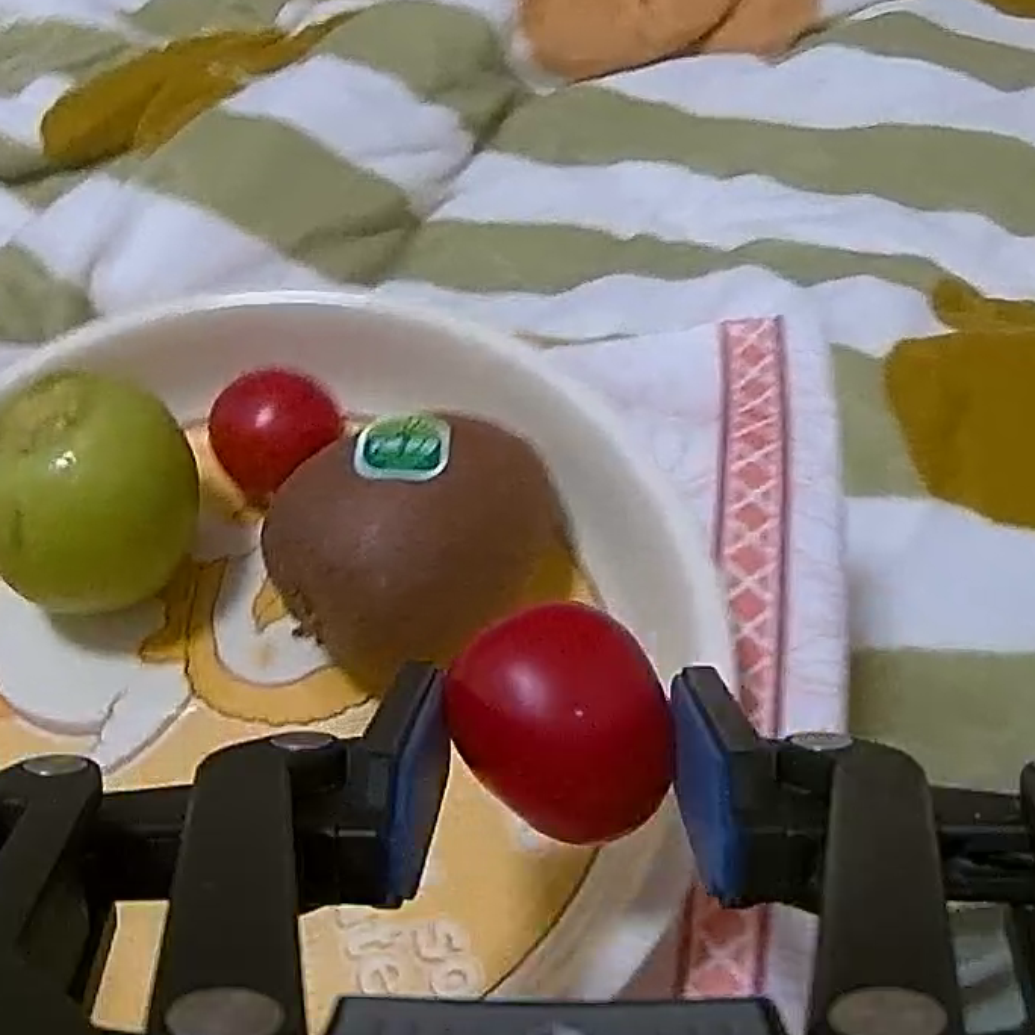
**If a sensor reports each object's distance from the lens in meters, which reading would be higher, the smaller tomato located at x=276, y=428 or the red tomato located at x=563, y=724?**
the smaller tomato

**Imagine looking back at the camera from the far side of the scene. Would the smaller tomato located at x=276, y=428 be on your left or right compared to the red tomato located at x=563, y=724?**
right

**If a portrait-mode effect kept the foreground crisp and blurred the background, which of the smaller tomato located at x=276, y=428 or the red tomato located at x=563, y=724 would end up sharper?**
the red tomato

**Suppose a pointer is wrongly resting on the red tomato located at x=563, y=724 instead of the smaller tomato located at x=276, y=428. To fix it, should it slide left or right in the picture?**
left

